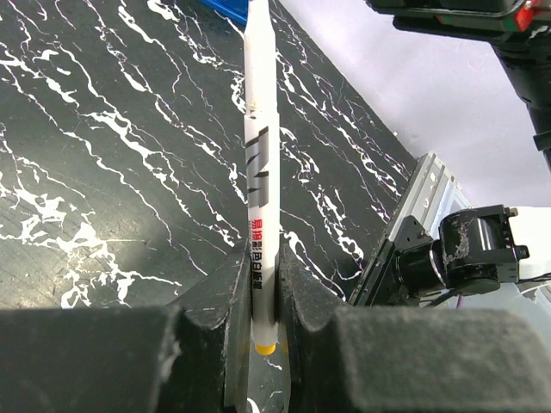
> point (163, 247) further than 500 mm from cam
No.
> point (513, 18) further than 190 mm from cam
No.
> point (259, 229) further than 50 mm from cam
Yes.
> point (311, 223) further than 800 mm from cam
No.
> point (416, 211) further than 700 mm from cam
No.
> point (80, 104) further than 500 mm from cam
No.
